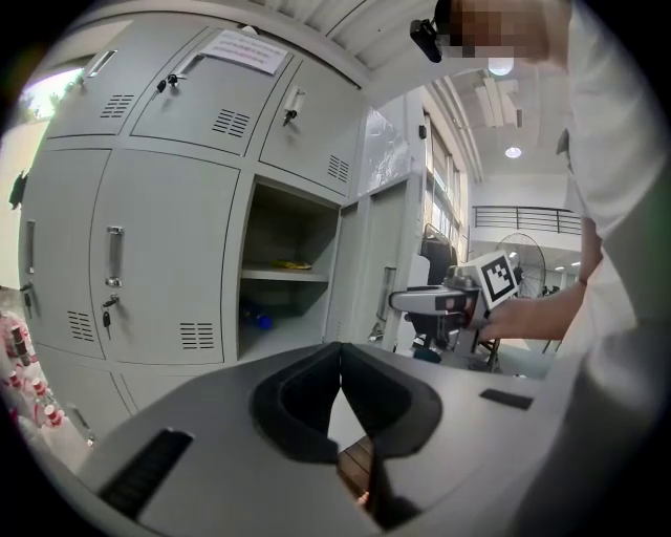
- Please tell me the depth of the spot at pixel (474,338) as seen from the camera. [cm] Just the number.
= 17.9
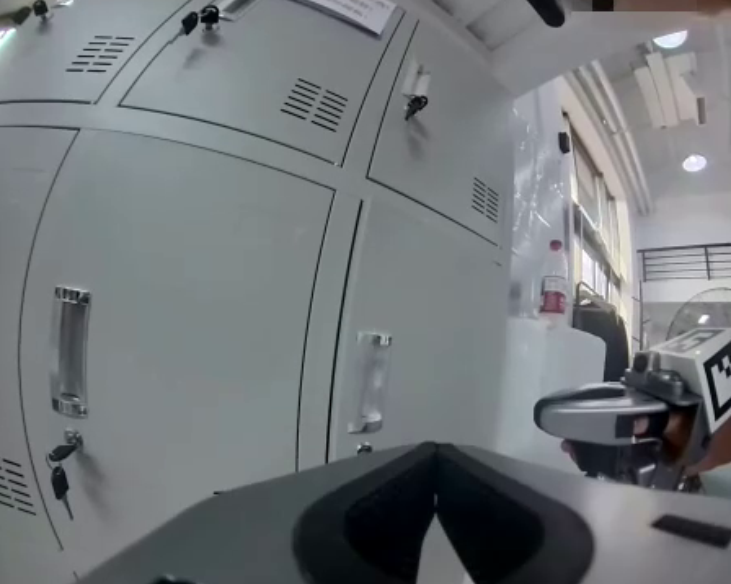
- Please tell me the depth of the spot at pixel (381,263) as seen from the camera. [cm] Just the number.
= 28.9
